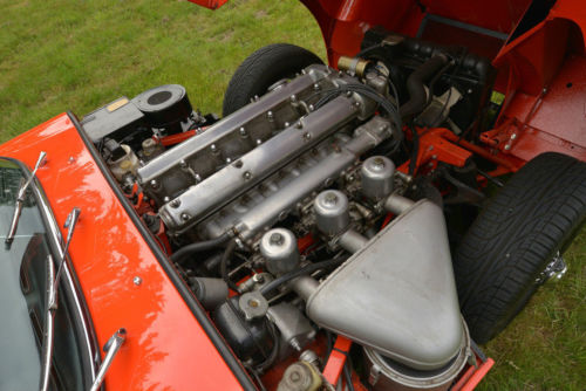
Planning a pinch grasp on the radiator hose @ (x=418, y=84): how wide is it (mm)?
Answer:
56
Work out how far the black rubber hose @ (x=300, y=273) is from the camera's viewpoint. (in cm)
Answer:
114.3
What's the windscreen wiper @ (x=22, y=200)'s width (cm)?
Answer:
1.7
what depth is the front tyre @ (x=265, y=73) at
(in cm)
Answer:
180.2
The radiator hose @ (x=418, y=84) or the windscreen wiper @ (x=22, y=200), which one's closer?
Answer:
windscreen wiper
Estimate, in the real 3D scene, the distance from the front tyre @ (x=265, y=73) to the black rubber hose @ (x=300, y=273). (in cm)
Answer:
89.8
